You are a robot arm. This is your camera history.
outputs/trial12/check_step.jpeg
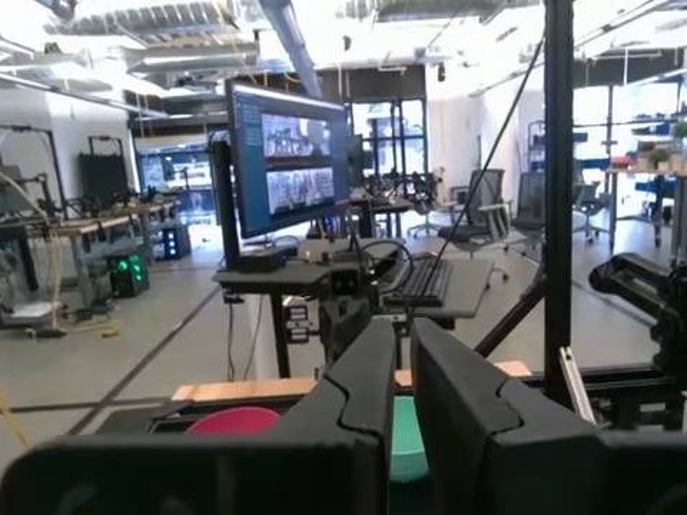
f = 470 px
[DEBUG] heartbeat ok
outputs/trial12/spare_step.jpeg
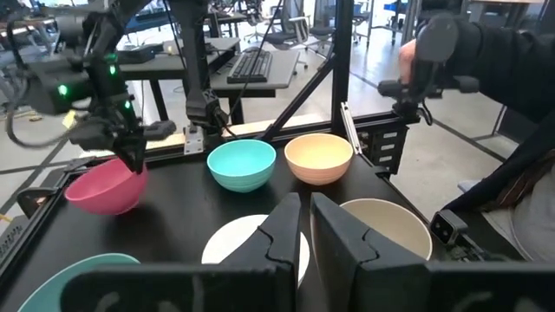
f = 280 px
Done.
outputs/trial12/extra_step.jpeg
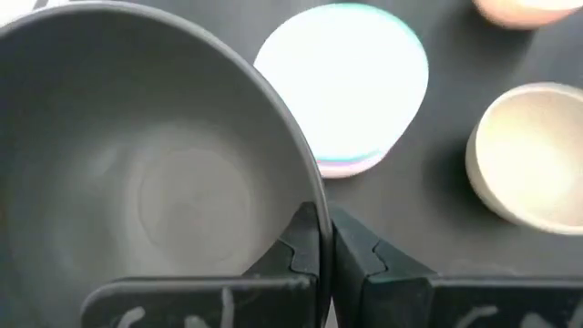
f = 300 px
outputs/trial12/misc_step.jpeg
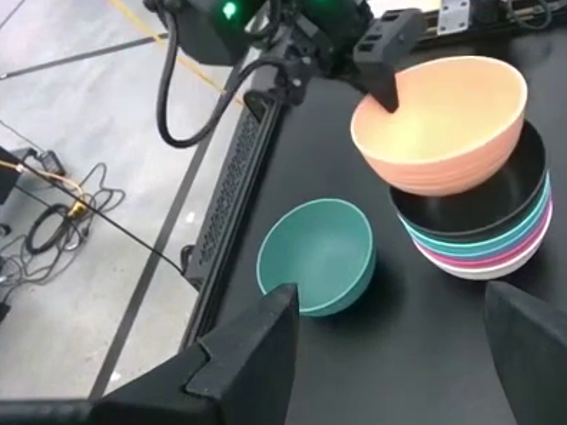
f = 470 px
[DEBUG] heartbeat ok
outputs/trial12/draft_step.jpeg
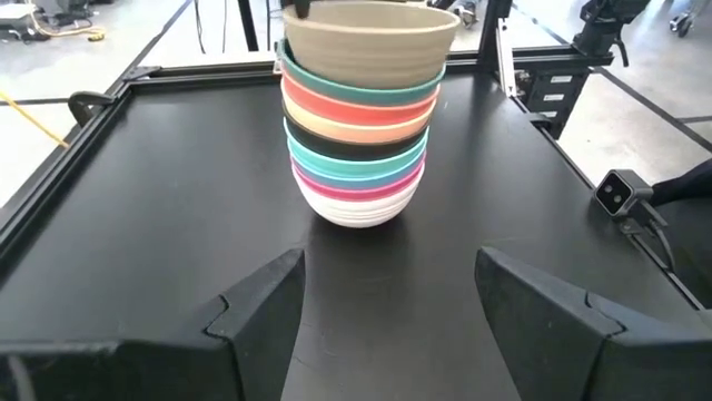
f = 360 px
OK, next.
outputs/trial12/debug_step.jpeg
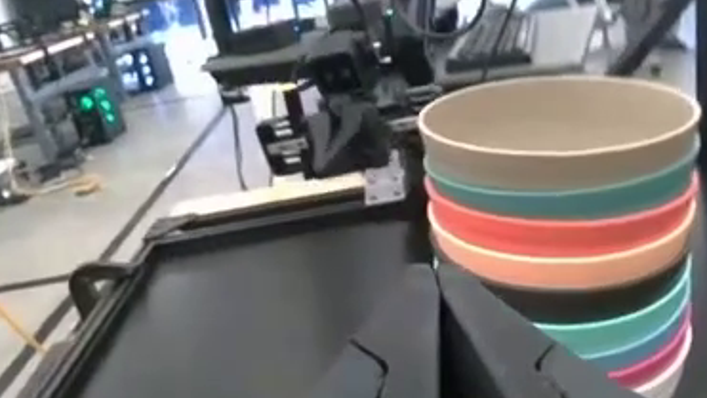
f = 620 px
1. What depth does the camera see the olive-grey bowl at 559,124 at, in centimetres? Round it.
39
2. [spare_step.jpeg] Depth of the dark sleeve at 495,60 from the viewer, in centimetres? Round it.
43
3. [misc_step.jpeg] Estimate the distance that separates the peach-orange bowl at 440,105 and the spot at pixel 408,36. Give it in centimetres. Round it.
10
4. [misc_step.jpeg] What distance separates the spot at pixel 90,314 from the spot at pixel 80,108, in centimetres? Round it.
175
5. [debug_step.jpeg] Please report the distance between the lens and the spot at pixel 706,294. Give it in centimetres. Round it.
51
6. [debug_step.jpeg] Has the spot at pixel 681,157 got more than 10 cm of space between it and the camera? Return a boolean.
True
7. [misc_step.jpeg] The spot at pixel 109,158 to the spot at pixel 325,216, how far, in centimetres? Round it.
249
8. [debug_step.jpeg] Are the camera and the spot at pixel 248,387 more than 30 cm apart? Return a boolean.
True
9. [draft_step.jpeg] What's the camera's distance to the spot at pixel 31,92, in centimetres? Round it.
261
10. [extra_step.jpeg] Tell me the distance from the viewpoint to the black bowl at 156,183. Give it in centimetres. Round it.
14
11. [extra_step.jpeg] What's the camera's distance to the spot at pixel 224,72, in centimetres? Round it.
10
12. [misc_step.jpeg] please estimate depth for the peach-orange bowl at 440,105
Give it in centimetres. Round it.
42
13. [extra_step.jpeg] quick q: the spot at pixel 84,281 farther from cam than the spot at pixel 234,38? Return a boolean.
False
